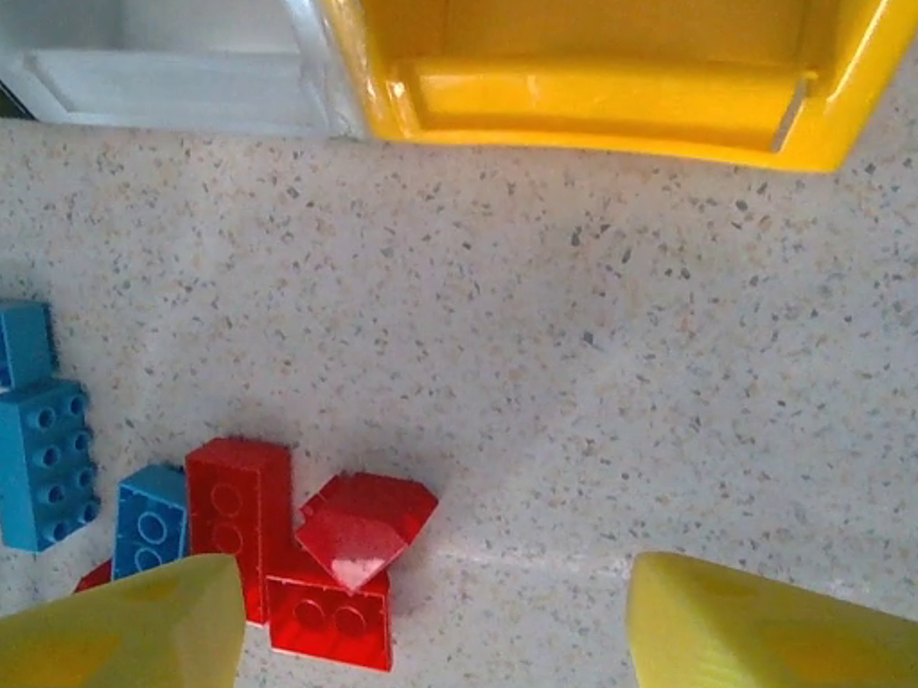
Input: Is the red lego at (318,620) positioned on the left of my jaws?
Output: Yes
Input: Is the blue brick at (38,437) located right or left of the gripper in the camera view?
Output: left
Input: can you tell me if the red lego at (318,620) is down or up from the blue brick at (38,437) in the picture?
Output: down
